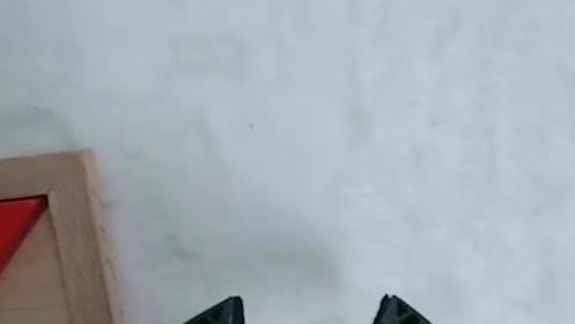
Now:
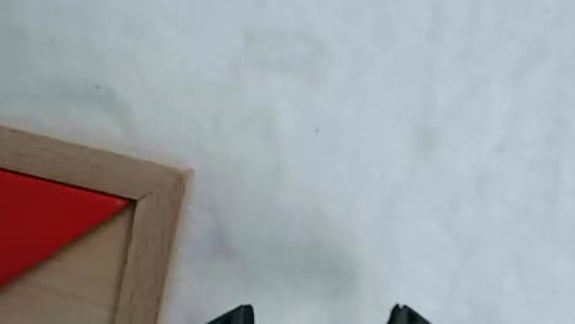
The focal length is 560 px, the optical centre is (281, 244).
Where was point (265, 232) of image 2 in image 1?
[216, 231]
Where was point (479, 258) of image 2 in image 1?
[430, 231]
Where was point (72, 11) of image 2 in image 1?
[2, 42]
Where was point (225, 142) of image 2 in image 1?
[165, 148]
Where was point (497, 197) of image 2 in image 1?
[438, 168]
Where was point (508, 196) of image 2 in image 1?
[449, 166]
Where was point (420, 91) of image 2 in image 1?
[346, 74]
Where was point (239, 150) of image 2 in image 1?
[179, 154]
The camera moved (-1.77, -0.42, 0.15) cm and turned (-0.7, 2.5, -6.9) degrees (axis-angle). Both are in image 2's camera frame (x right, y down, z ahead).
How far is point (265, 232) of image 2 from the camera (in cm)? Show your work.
In image 1: (216, 231)
Lens distortion: small
Without the rotation = (216, 231) rotated by (0.7, -2.5, 6.9) degrees = (194, 215)
Disparity in x = 194 − 265 = -71 px
Pixels from centre = 194 − 281 = -87 px
Depth = (focal length × move right − pixels from centre × move ahead) ÷ disparity = (560 × (-1.77) − (-87) × 0.15) ÷ (-71) = (-991.2 − (-13.05)) ÷ (-71) = -978.15 ÷ (-71) = 13.8 cm
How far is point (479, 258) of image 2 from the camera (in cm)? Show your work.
In image 1: (430, 231)
Lens distortion: small
Without the rotation = (430, 231) rotated by (0.7, -2.5, 6.9) degrees = (405, 241)
Disparity in x = 405 − 479 = -74 px
Pixels from centre = 405 − 281 = 124 px
Depth = (focal length × move right − pixels from centre × move ahead) ÷ disparity = (560 × (-1.77) − 124 × 0.15) ÷ (-74) = (-991.2 − 18.6) ÷ (-74) = -1009.8 ÷ (-74) = 13.6 cm
